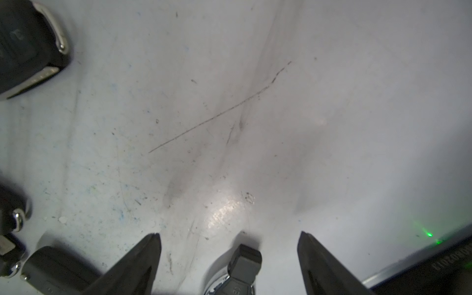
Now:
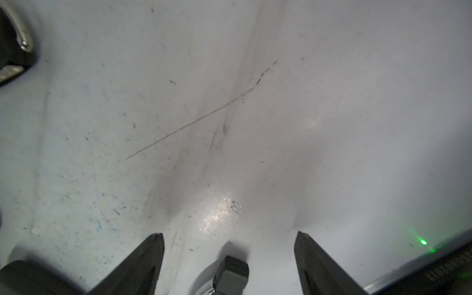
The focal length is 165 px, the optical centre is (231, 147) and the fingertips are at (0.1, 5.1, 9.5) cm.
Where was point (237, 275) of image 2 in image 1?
[251, 262]
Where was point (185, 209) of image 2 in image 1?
[202, 200]
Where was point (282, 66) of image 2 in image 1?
[296, 65]
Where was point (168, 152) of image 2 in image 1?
[188, 146]
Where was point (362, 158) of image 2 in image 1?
[369, 152]
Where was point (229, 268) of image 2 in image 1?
[244, 255]
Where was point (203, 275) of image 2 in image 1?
[217, 263]
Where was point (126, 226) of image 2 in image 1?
[146, 216]
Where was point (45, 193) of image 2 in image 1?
[73, 184]
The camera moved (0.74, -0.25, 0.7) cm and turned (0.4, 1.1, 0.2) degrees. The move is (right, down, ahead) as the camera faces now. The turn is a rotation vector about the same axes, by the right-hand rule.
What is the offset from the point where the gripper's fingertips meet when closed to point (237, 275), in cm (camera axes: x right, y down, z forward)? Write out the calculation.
Match in image 1: (251, 262)
Lens distortion: small
Without the rotation = (251, 262) rotated by (-0.4, -1.1, -0.2) degrees = (248, 263)
Shift in y = 263 - 275 = -12 px
Pixels from centre = 263 - 147 = 116 px
Depth = (focal length × move down - pixels from centre × move ahead) / shift = (165 × (-0.25) - 116 × 0.7) / (-12) = (-41.25 - 81.2) / (-12) = -122.45 / (-12) = 10.2 cm
Right of the camera ≈ 0.4 cm
Down from the camera ≈ 7.4 cm
From the fingertips = (right, down, depth) - fingertips = (0.4, 7.4, 10.2) - (0.1, 5.1, 9.5) = (0.3, 2.3, 0.7) cm
Between the fingers? no
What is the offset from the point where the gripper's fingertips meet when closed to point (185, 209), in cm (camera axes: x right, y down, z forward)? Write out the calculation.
Match in image 1: (202, 200)
Lens distortion: small
Without the rotation = (202, 200) rotated by (-0.4, -1.1, -0.2) degrees = (199, 202)
Shift in x = 199 - 185 = 14 px
Pixels from centre = 199 - 231 = -32 px
Depth = (focal length × move right - pixels from centre × move ahead) / shift = (165 × 0.74 - (-32) × 0.7) / 14 = (122.1 - (-22.4)) / 14 = 144.5 / 14 = 10.3 cm
Right of the camera ≈ -2.9 cm
Down from the camera ≈ 3.6 cm
From the fingertips = (right, down, depth) - fingertips = (-2.9, 3.6, 10.3) - (0.1, 5.1, 9.5) = (-3.0, -1.5, 0.8) cm
Between the fingers? maybe
